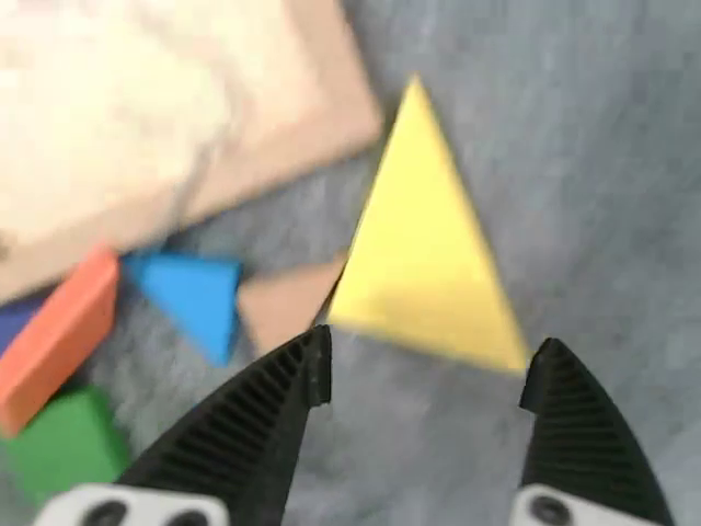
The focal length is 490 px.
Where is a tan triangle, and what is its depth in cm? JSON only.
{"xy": [280, 306], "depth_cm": 15.3}
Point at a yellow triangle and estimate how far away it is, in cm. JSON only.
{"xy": [420, 287], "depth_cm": 15.4}
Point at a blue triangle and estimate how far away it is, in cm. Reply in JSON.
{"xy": [193, 289], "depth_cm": 14.6}
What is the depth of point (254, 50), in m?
0.126
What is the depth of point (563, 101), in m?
0.138
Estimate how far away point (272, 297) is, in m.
0.152
